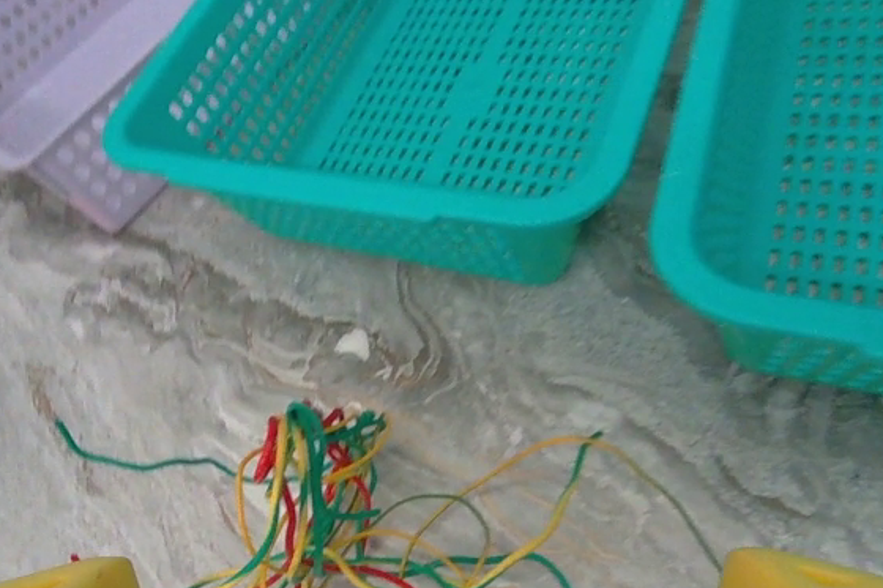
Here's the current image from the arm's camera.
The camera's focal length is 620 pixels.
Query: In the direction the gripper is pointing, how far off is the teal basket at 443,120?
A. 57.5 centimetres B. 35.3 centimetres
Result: B.
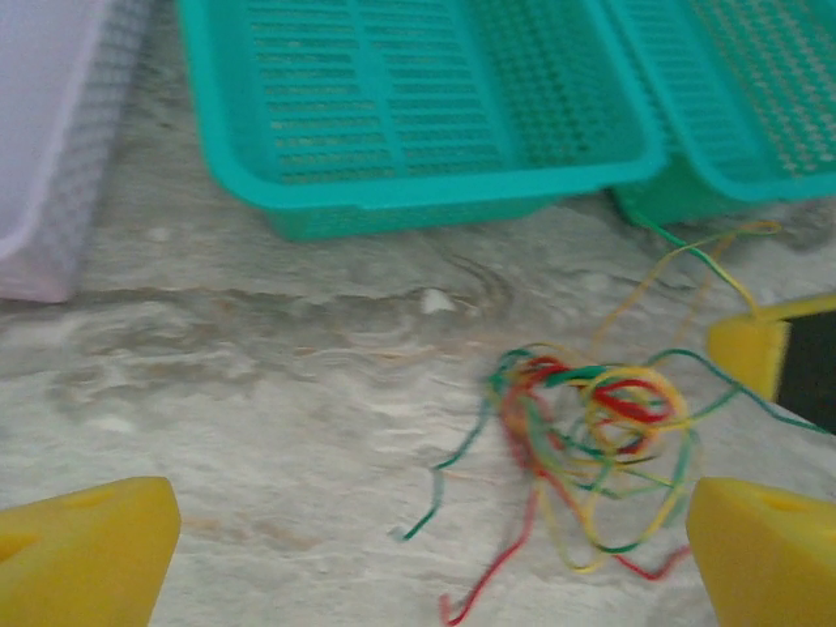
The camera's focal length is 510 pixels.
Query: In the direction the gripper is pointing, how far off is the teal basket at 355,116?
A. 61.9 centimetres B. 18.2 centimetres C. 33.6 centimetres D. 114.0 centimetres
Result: C.
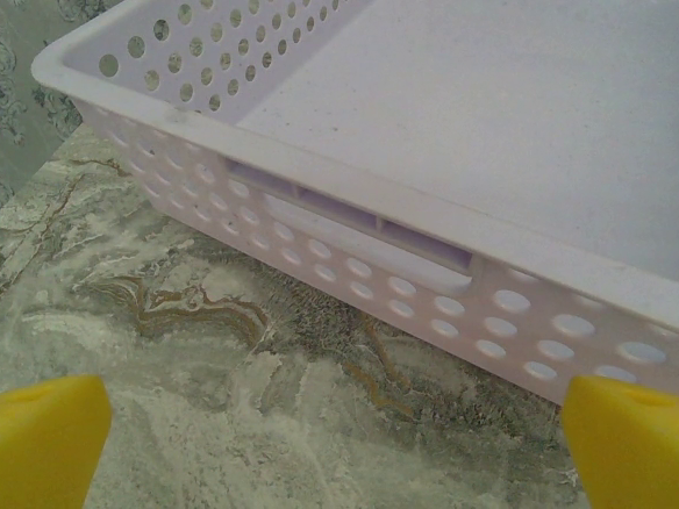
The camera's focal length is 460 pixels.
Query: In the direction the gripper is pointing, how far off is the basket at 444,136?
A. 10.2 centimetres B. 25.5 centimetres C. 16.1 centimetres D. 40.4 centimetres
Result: C.
